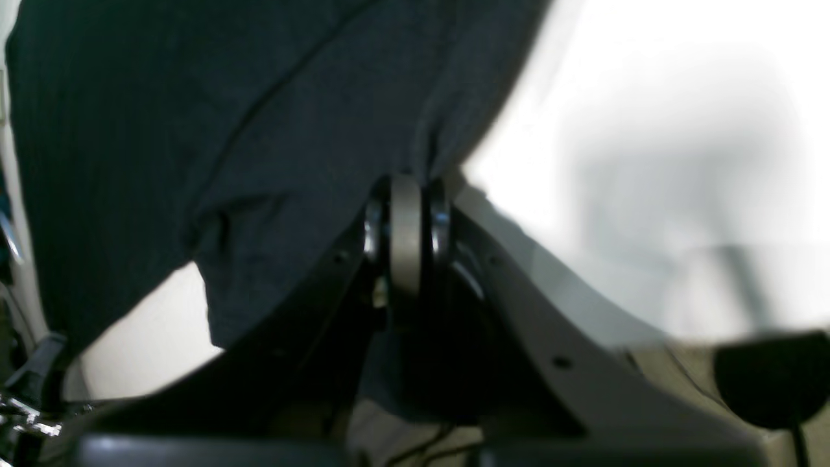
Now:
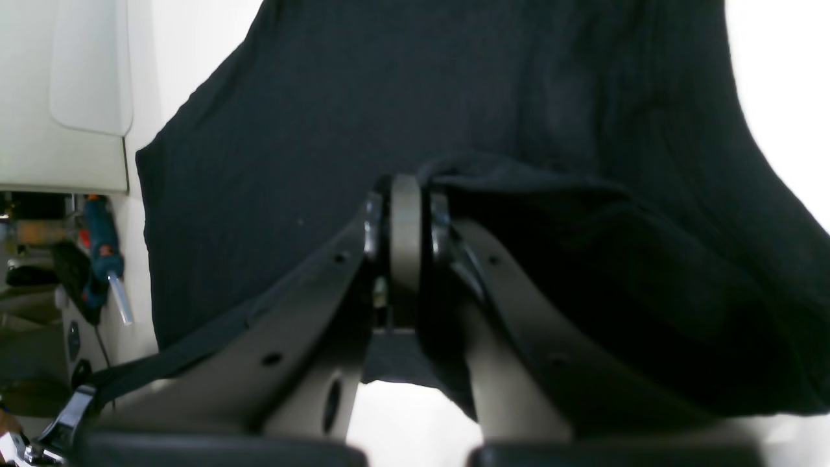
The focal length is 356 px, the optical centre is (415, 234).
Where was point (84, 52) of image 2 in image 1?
out of view
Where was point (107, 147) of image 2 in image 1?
out of view
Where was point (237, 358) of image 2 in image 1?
on the gripper
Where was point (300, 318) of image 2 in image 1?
on the gripper
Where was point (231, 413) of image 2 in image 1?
on the gripper
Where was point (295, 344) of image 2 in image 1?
on the gripper
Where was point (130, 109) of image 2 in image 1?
out of view
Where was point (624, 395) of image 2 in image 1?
on the gripper
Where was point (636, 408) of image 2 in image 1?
on the gripper
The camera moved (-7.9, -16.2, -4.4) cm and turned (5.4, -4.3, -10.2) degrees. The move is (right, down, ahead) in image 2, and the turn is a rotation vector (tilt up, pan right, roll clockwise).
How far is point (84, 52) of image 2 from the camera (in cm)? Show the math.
Match in image 1: out of view, so can't triangulate
Estimated depth ≈ 52.5 cm
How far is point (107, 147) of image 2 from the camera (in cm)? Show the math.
Match in image 1: out of view, so can't triangulate
Estimated depth ≈ 56.1 cm
